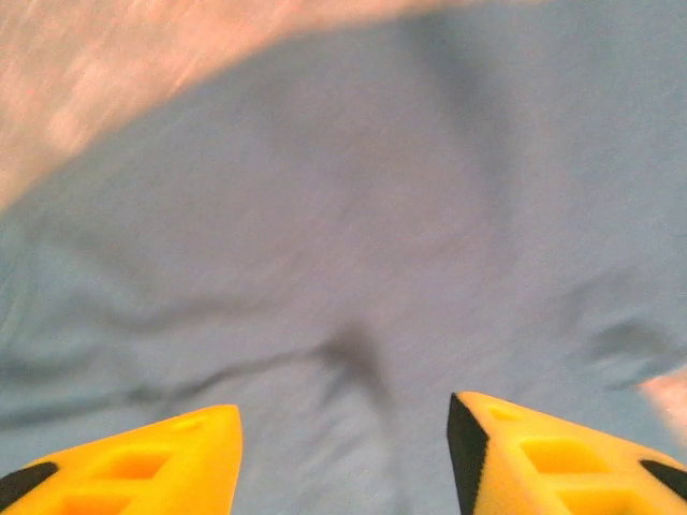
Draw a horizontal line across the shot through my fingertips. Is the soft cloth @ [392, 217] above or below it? The soft cloth @ [392, 217] appears above the fingertips in the shot.
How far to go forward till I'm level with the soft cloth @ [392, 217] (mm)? Approximately 108 mm.
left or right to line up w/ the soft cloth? The soft cloth? right.
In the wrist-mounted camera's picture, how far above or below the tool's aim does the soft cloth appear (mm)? Target offset 7 mm up.
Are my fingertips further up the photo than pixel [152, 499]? Yes.
